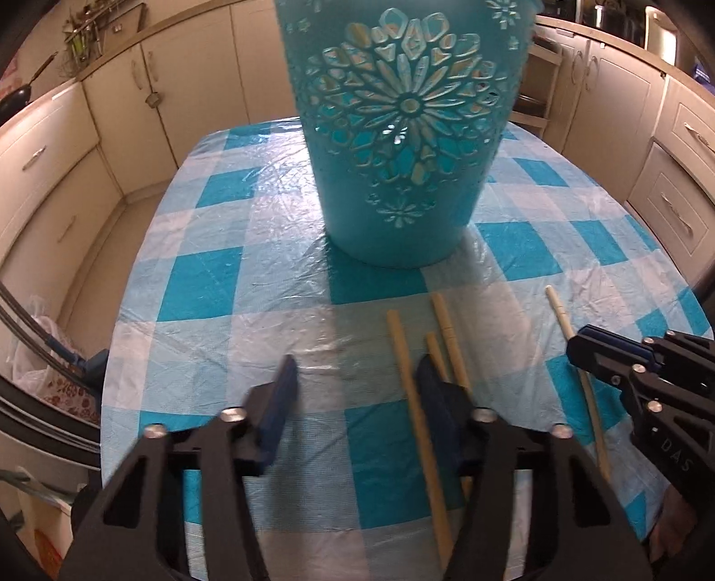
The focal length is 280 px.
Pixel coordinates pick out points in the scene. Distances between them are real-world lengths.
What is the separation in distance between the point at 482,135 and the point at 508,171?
19.4 centimetres

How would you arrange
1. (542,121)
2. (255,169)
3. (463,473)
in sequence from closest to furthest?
(463,473) → (255,169) → (542,121)

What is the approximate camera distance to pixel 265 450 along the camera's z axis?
0.221 feet

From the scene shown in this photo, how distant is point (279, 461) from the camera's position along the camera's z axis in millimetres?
100

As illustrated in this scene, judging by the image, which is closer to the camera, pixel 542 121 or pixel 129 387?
pixel 129 387

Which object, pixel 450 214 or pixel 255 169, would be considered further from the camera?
pixel 255 169

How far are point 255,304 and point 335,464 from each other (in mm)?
95

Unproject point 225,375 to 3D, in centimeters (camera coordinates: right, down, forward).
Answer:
(-6.6, 4.3, 12.3)

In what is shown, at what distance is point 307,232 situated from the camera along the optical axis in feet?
0.604

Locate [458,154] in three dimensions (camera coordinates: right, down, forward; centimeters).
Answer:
(4.2, -5.7, 10.0)

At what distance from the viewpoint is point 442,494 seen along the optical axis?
8.9 centimetres

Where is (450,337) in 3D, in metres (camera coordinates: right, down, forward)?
(0.047, 0.024, 0.133)

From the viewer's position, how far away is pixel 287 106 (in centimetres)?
84.8

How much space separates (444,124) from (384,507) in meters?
0.152

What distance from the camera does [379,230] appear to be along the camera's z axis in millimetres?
141

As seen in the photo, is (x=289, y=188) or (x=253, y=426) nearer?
(x=253, y=426)

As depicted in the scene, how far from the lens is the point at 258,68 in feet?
2.285

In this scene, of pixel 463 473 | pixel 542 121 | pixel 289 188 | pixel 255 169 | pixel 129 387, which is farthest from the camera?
pixel 542 121

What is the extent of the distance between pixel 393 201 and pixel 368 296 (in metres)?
0.055

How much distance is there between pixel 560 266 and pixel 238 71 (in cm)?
108.3

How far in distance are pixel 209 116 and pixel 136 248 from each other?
583mm

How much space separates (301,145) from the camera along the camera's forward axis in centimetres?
26.3

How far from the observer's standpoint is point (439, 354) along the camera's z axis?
0.424 feet
